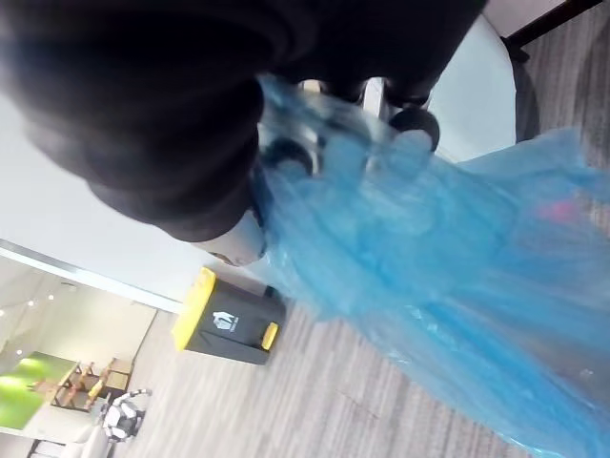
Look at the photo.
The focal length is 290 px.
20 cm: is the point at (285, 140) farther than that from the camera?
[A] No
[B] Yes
A
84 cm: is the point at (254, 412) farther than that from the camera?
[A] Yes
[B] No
A
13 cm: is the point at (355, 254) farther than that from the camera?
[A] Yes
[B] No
B
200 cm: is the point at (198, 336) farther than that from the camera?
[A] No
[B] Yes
A
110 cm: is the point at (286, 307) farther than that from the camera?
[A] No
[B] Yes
B
